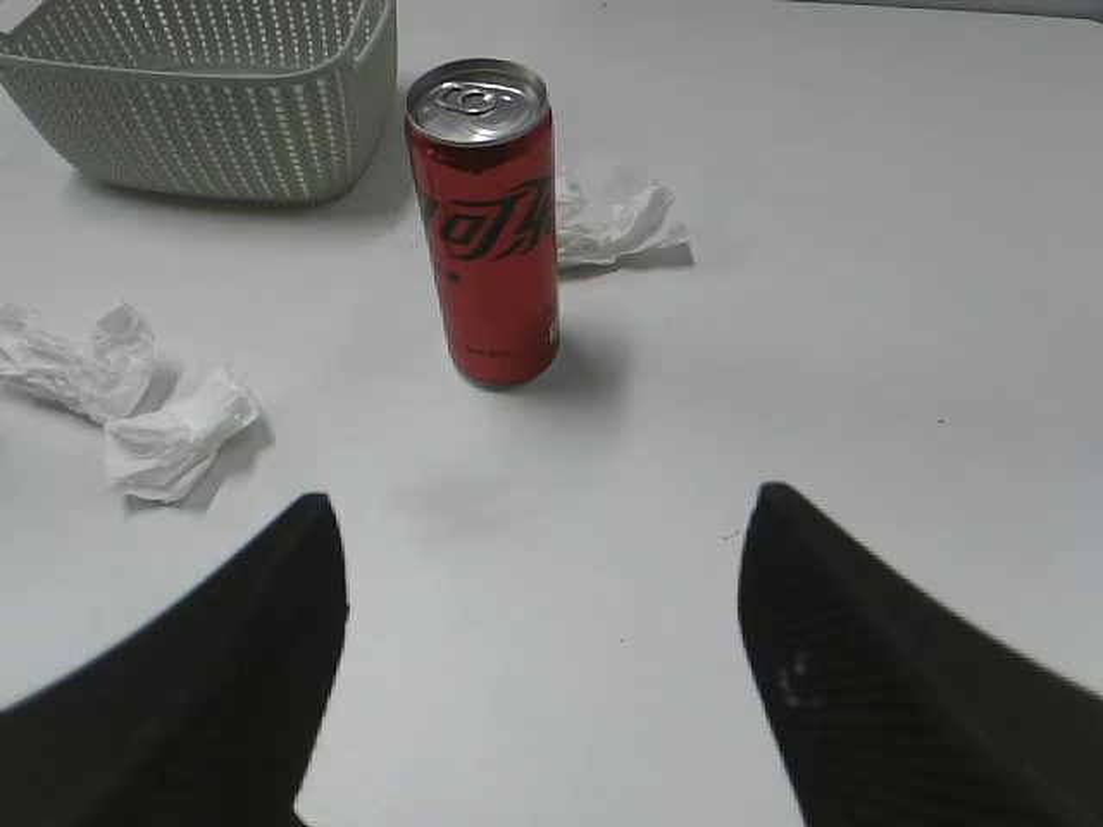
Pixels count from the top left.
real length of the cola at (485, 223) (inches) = 6
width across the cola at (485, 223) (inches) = 2
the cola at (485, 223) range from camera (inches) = 13
